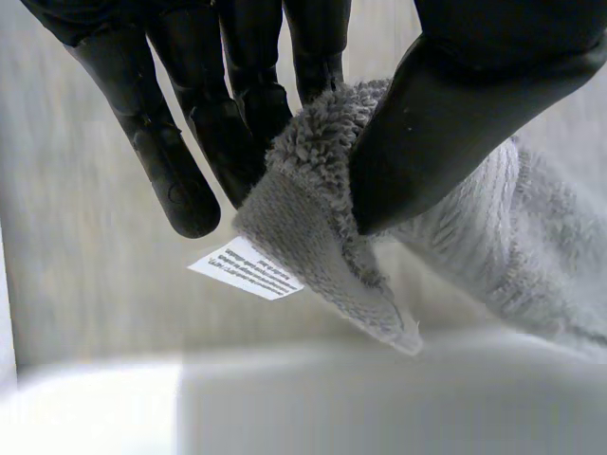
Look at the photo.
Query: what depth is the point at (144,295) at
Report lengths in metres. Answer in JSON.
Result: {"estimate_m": 0.543}
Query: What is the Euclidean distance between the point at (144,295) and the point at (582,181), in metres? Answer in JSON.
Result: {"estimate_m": 0.766}
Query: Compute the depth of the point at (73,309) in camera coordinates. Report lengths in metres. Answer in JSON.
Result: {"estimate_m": 0.528}
